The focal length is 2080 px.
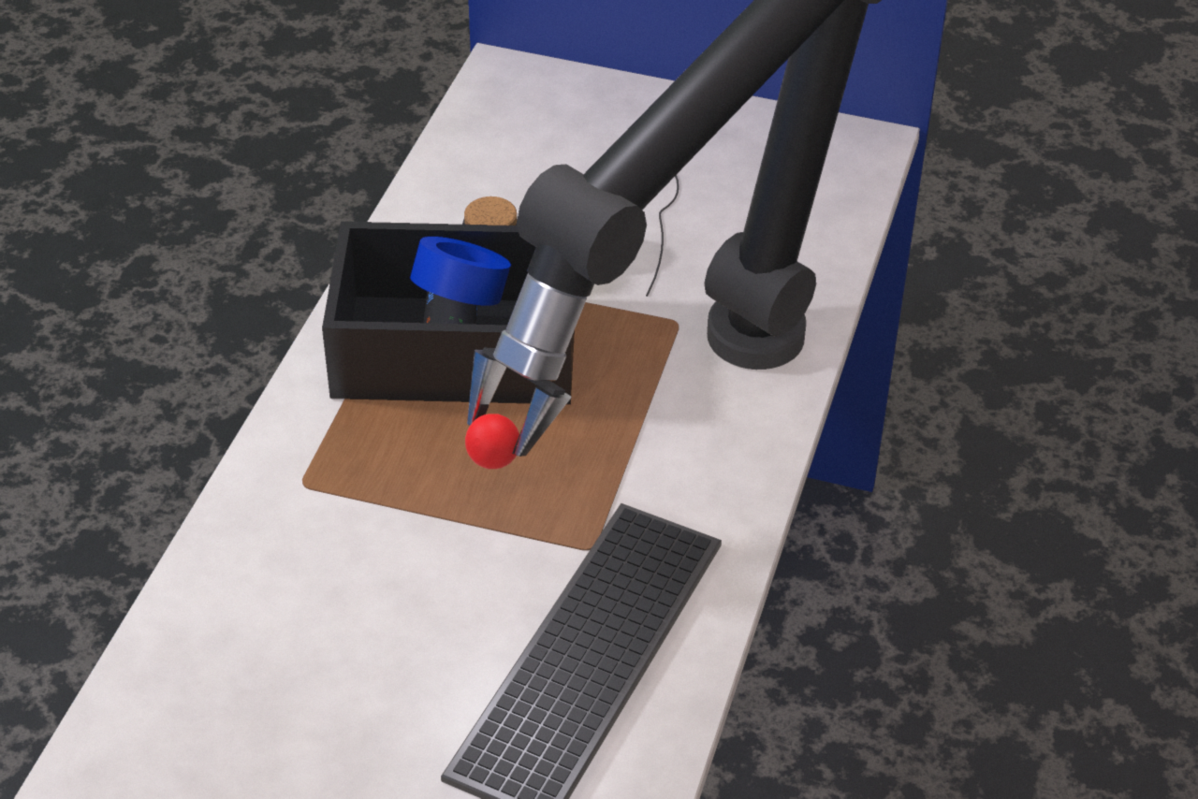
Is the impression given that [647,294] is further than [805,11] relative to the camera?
Yes

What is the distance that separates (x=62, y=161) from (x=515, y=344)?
7.102ft

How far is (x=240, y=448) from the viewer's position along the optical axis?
253.4 cm

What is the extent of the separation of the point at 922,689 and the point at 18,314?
178.6cm

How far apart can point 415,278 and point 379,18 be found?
2.08 meters

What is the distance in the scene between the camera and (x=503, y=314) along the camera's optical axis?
270.1 cm

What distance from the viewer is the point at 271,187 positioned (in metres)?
4.11

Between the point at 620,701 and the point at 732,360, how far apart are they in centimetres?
55.8

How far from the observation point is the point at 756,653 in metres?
3.29

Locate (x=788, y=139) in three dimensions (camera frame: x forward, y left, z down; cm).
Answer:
(247.2, -22.5, -30.8)

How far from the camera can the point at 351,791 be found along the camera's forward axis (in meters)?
2.18

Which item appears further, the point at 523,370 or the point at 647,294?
the point at 647,294

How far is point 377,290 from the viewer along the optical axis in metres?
2.71

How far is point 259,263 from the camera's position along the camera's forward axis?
3945 millimetres

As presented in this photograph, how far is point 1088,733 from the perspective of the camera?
3.19 m

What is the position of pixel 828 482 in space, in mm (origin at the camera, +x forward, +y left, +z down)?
(3556, -392, 141)

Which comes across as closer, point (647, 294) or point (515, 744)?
point (515, 744)

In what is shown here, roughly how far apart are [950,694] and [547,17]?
1.21 metres

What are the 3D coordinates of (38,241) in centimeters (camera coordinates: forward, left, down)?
(398.3, 107.1, -30.1)

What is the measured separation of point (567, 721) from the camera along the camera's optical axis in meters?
2.23

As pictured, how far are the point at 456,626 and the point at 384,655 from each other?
3.48 inches

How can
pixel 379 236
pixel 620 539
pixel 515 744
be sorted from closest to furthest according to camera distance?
pixel 515 744 < pixel 620 539 < pixel 379 236

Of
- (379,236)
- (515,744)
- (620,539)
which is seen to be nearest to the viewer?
(515,744)
